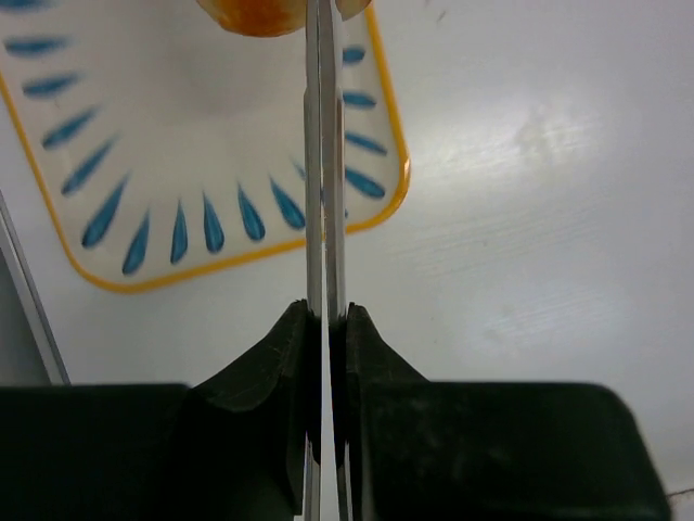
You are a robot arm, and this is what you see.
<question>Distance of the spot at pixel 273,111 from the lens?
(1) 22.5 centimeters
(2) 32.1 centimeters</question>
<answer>(2) 32.1 centimeters</answer>
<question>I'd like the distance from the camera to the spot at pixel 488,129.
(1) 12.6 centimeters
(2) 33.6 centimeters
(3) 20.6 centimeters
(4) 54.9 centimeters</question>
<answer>(2) 33.6 centimeters</answer>
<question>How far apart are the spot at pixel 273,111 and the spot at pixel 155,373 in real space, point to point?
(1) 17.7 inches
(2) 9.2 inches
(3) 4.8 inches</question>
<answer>(2) 9.2 inches</answer>
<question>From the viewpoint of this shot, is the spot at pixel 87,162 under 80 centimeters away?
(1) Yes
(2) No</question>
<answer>(1) Yes</answer>
